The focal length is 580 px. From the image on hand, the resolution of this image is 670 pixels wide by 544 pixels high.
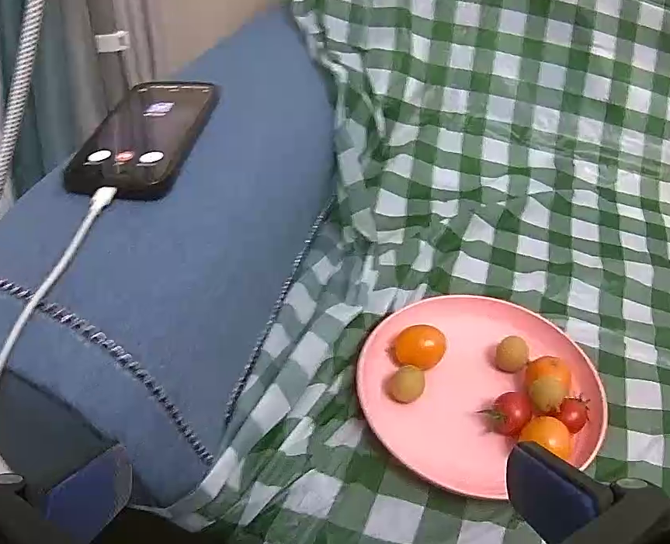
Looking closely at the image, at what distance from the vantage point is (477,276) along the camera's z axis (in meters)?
0.553

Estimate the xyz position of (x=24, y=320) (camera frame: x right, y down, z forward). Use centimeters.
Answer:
(-15.7, 2.3, 26.2)

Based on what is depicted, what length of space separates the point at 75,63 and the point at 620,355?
0.831 m

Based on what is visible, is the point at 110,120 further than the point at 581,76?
No

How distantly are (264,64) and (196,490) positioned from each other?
0.405 metres

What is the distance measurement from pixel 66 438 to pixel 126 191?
15.7 cm

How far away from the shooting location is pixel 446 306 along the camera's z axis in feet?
1.607

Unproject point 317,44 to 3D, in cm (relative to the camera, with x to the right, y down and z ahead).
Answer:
(-1.8, -25.1, 60.2)

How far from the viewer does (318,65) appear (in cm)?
58.0

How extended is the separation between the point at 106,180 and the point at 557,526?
0.329m

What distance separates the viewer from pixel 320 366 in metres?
0.426

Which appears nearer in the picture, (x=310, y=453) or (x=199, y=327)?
(x=199, y=327)

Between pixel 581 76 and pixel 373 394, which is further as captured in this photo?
pixel 581 76

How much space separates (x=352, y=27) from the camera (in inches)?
25.61

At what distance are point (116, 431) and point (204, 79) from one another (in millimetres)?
352

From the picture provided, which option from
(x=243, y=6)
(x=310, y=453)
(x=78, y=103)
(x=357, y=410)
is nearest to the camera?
(x=310, y=453)

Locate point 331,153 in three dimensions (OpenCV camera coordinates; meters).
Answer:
(-0.003, -0.113, 0.544)

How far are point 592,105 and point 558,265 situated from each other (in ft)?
0.838

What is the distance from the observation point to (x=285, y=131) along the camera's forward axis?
0.481m

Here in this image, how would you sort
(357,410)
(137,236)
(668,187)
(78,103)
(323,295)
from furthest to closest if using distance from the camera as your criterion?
(78,103) > (668,187) > (323,295) > (357,410) > (137,236)

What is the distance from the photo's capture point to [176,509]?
0.313 m

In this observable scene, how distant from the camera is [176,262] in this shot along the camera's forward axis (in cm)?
33.6

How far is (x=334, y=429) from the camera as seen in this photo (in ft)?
1.302
